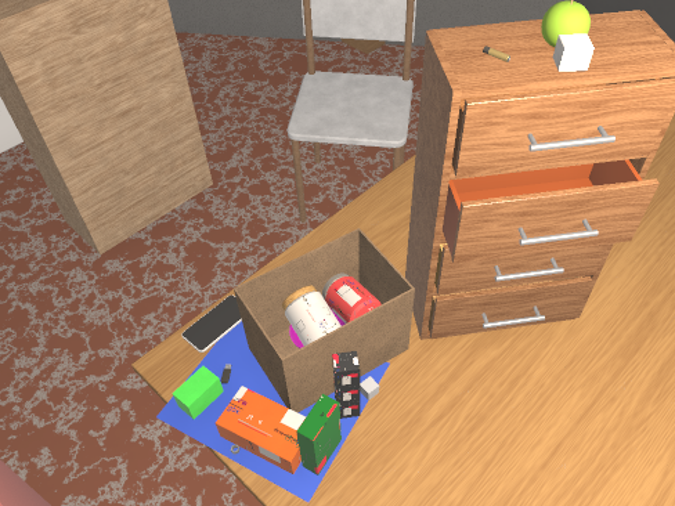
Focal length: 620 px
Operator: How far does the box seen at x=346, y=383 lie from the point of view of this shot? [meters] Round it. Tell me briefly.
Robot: 1.2 m, roughly.
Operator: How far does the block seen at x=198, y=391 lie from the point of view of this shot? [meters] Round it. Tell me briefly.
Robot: 1.3 m, roughly.
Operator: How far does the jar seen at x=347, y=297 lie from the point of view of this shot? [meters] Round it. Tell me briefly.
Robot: 1.3 m, roughly.
